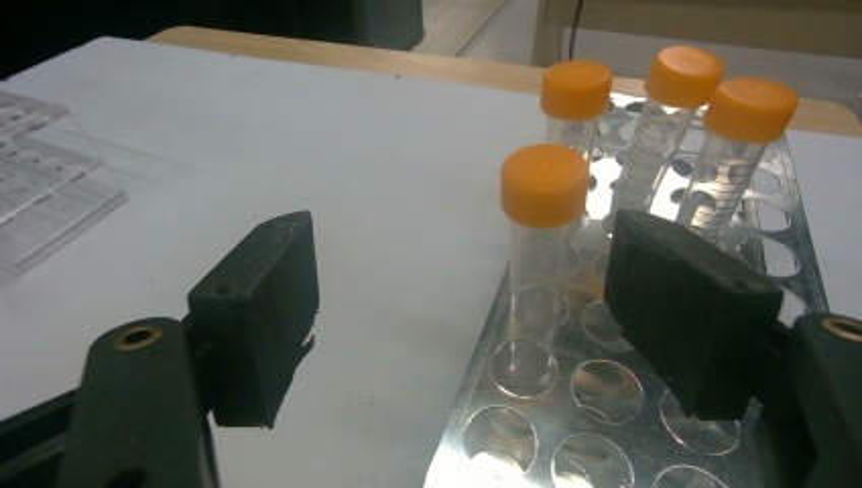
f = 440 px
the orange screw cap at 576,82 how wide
20 millimeters
